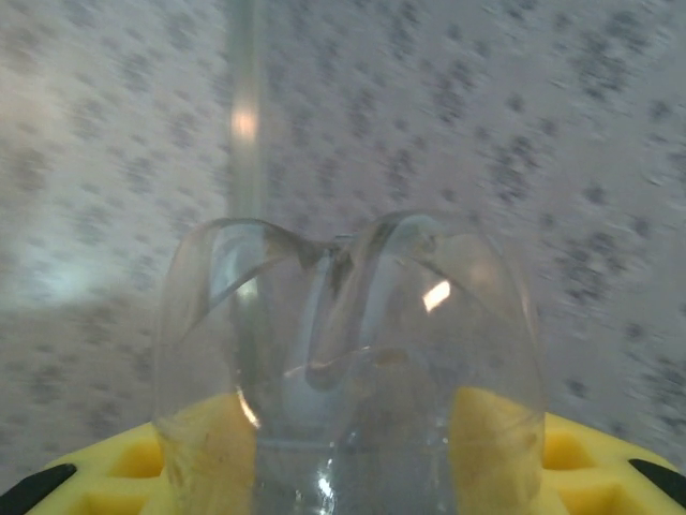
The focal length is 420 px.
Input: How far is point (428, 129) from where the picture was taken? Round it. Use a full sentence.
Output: The scene depth at point (428, 129) is 14 in.
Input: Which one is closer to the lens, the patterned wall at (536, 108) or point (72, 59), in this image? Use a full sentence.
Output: In this photo, of the patterned wall at (536, 108) and point (72, 59), the one closer to the camera is the patterned wall at (536, 108).
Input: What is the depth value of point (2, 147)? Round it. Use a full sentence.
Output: Point (2, 147) sits 18 in from the camera.
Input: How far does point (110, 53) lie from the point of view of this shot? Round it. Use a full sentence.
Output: The camera is separated from point (110, 53) by 20 in.
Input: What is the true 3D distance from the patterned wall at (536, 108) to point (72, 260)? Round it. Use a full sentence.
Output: A straight line from the patterned wall at (536, 108) to point (72, 260) would be 21 in long.
